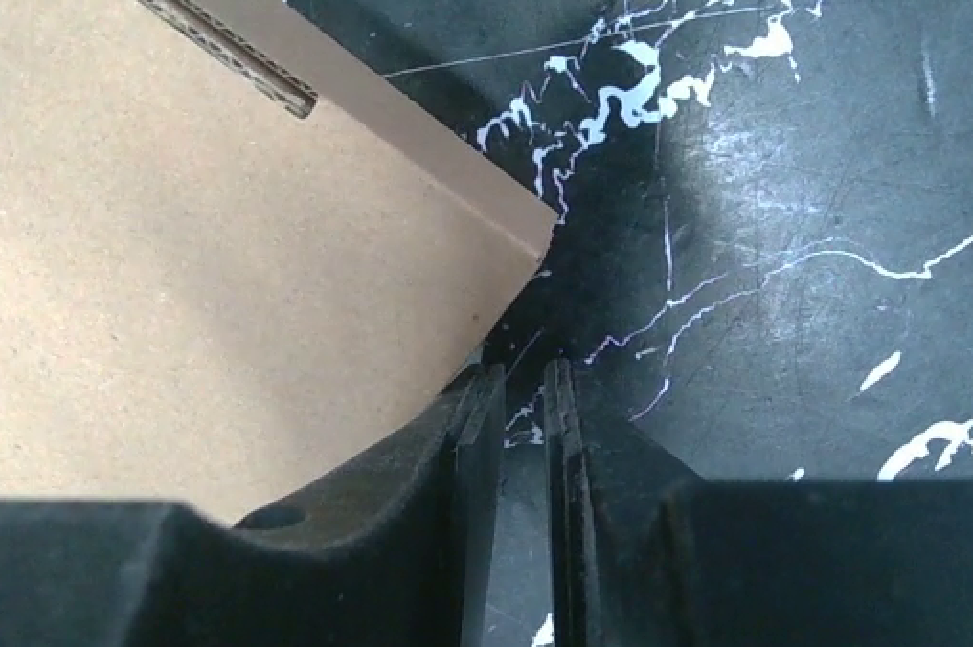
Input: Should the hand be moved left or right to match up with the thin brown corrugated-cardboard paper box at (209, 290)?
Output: left
